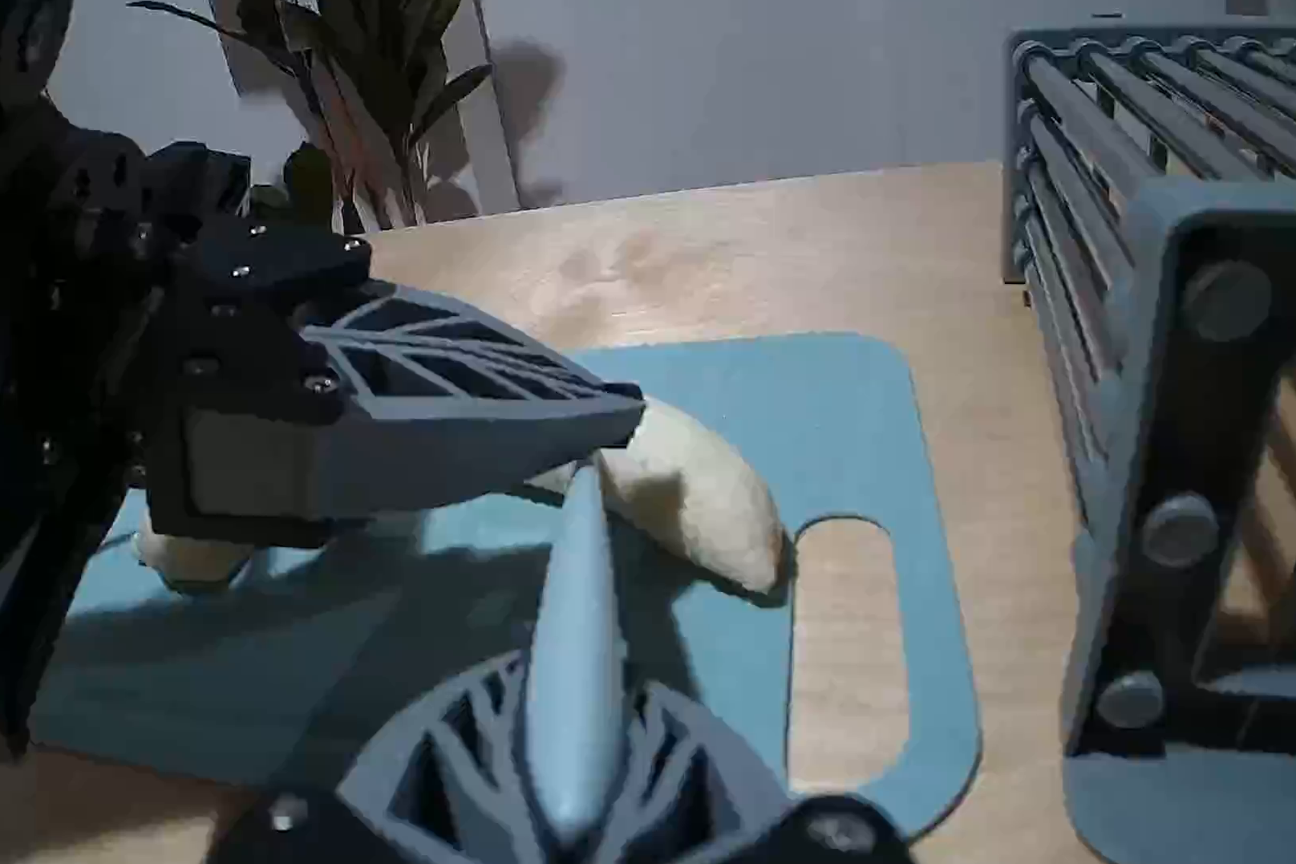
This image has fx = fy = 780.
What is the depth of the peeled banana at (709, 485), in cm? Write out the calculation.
Real span ≈ 2.6 cm
Opposite edges: (666, 548), (735, 449)
Span in pixels = √((735 - 666)² + (548 - 449)²) = 121 px
Depth = focal length · real span / span in pixels = 780 · 2.6 / 121 = 16.8 cm
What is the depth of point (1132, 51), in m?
0.207
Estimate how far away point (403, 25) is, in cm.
133.5
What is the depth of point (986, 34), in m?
1.138
